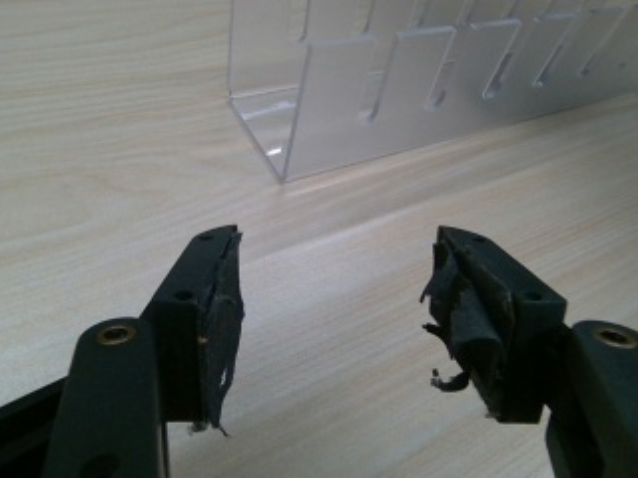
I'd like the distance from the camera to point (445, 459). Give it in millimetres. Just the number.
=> 139
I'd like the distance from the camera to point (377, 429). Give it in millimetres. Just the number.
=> 140
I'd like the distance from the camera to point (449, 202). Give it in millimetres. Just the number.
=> 211
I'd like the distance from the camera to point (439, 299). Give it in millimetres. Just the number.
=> 100
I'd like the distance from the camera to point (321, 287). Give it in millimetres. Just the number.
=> 168
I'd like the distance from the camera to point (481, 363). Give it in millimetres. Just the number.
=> 83
